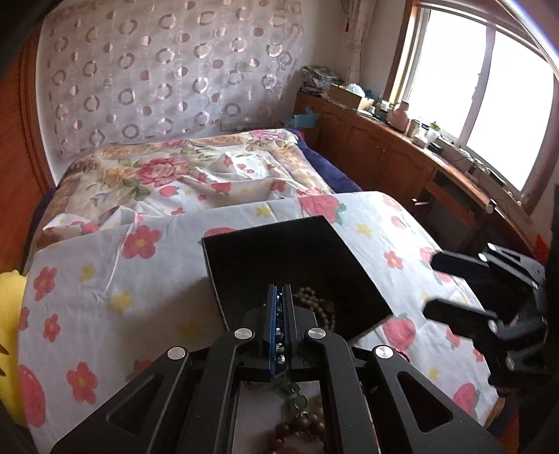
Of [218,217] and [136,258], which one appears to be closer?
[136,258]

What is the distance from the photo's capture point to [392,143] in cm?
116.3

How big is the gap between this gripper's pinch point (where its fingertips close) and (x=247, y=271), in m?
0.094

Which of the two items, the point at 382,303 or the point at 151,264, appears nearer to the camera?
the point at 382,303

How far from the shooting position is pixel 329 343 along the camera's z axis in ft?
0.233

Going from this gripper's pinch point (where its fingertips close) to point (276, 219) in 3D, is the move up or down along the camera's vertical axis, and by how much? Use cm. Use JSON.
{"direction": "up", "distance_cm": 6.0}

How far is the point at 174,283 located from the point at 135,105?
1.822 meters

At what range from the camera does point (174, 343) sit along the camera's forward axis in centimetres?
16.0

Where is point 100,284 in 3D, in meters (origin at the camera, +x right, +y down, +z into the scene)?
(-0.201, 0.053, 0.176)

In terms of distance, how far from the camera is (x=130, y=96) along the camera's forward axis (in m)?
1.116

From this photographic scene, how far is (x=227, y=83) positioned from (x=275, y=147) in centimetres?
100.1

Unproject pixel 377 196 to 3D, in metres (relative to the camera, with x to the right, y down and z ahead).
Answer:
(0.201, -0.084, 0.400)

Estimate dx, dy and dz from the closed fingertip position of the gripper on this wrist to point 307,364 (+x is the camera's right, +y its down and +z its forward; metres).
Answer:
(0.010, 0.010, -0.065)

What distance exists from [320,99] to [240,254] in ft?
6.213

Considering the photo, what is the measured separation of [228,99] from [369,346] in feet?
6.539

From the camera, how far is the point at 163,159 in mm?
888

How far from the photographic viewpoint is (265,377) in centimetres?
6.6

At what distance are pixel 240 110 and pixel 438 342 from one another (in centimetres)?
205.2

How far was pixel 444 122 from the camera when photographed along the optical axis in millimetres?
1135

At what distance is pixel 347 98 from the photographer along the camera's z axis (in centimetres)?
138.5

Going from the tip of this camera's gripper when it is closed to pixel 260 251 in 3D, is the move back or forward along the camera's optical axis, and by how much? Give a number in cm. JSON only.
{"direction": "forward", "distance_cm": 8.3}

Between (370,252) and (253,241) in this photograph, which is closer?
(253,241)

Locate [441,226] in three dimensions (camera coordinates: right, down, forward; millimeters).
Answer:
(1162, -80, 1218)

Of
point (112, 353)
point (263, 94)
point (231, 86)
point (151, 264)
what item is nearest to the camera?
point (112, 353)

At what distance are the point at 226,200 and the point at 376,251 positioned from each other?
0.545 meters

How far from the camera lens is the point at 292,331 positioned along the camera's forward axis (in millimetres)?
82

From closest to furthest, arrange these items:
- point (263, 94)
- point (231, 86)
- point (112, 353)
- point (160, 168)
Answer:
point (112, 353) < point (160, 168) < point (231, 86) < point (263, 94)
